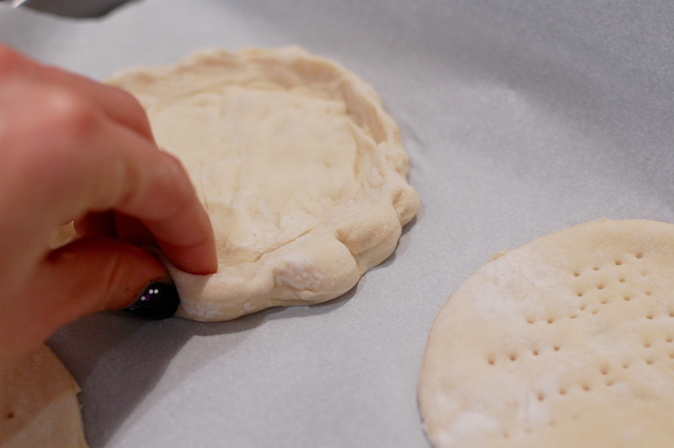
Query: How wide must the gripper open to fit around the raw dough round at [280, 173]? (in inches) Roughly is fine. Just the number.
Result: 3
